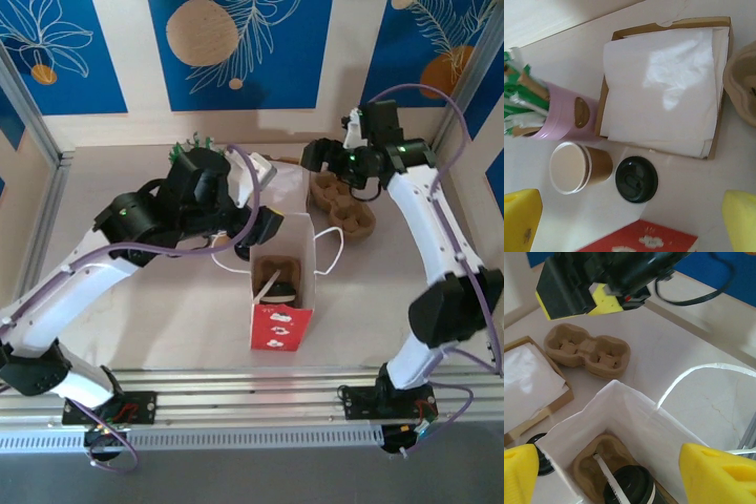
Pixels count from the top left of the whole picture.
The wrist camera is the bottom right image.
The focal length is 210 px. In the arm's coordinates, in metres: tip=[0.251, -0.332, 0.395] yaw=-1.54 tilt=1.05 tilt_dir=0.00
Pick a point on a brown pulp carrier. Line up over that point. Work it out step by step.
Brown pulp carrier: pixel (594, 462)
Going straight down, the gripper lands at: (601, 502)
Error right in the image ≈ -0.014 m
Error up in the image ≈ 0.066 m
Image right, in the arm's axes = (cos(yaw), sin(yaw)) = (cos(-1.54), sin(-1.54)) = (0.031, -1.000)
Image up, in the arm's axes = (-sin(yaw), cos(yaw)) = (1.000, 0.031)
Move = error right × image right + error up × image up = -0.014 × (0.031, -1.000) + 0.066 × (1.000, 0.031) = (0.066, 0.016) m
New position = tip + move = (0.251, -0.332) + (0.066, 0.016) = (0.317, -0.316) m
Length of the move = √(0.066² + 0.016²) = 0.068 m
Lined up before the move (within 0.02 m)? 0.068 ≥ 0.02, so no
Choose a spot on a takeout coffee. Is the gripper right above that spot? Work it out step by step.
Takeout coffee: pixel (628, 489)
Going straight down, the gripper lands at: (601, 502)
Error right in the image ≈ 0.040 m
Error up in the image ≈ 0.012 m
Image right, in the arm's axes = (cos(yaw), sin(yaw)) = (cos(-1.54), sin(-1.54)) = (0.031, -1.000)
Image up, in the arm's axes = (-sin(yaw), cos(yaw)) = (1.000, 0.031)
Move = error right × image right + error up × image up = 0.040 × (0.031, -1.000) + 0.012 × (1.000, 0.031) = (0.013, -0.040) m
New position = tip + move = (0.251, -0.332) + (0.013, -0.040) = (0.264, -0.372) m
Length of the move = √(0.013² + (-0.040)²) = 0.042 m
Lined up (within 0.02 m)? 0.042 ≥ 0.02, so no
